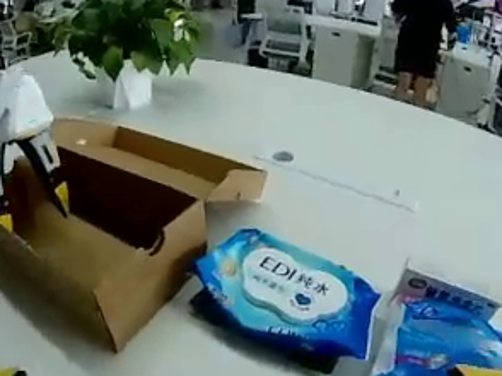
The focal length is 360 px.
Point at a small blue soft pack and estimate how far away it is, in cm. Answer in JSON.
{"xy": [279, 293], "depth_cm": 33.3}
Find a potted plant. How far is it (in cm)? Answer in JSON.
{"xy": [120, 36], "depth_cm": 68.8}
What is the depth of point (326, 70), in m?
2.989
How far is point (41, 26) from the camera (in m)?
4.349
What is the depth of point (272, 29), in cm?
310.4
